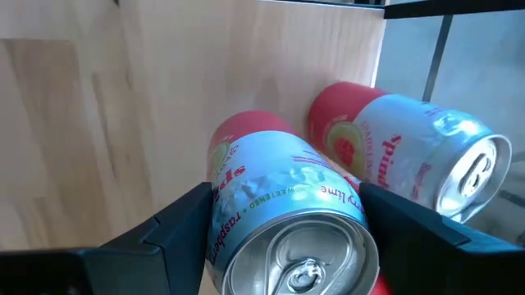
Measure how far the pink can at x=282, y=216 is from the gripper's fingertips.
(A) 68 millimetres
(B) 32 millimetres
B
